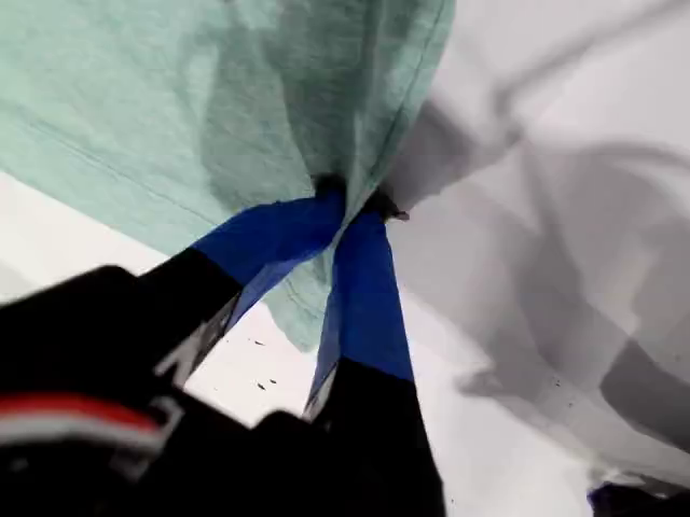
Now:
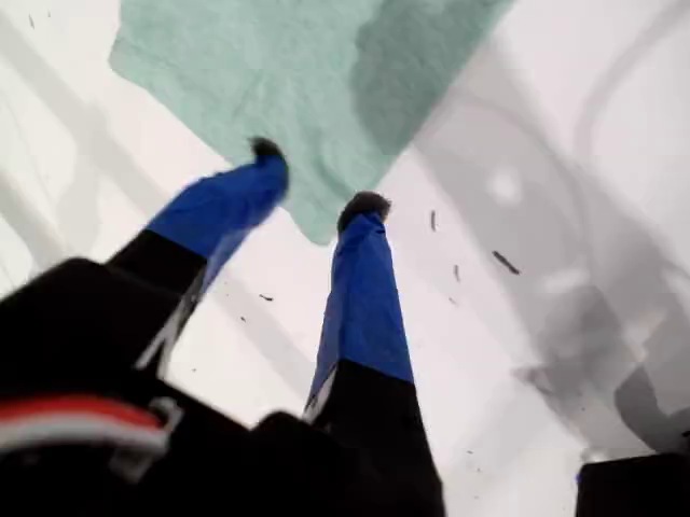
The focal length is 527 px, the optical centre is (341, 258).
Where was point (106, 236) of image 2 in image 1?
out of view
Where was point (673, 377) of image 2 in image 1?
[686, 348]
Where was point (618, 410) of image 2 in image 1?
[617, 409]
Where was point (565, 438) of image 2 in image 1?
[557, 456]
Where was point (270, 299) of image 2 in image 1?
hidden
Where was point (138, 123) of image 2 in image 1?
out of view
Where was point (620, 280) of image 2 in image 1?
[555, 220]
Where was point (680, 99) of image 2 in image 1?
out of view
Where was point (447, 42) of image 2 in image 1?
out of view
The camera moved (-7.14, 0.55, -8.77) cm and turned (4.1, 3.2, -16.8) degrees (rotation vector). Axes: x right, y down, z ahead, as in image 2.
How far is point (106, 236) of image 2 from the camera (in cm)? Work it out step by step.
In image 1: out of view, so can't triangulate
Estimated depth ≈ 40.8 cm
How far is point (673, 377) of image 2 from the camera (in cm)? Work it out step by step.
In image 1: (686, 348)
Lens distortion: small
Corrected for the turn = (686, 348) rotated by (-4.1, -3.2, 16.8) degrees = (607, 475)
Shift in y = 475 - 377 = 98 px
Pixels from centre = 475 - 258 = 217 px
Depth = (focal length * move down - pixels from centre * move ahead) / shift = (527 * 0.55 - 217 * (-8.77)) / 98 = (289.85 - (-1903.09)) / 98 = 2192.94 / 98 = 22.4 cm
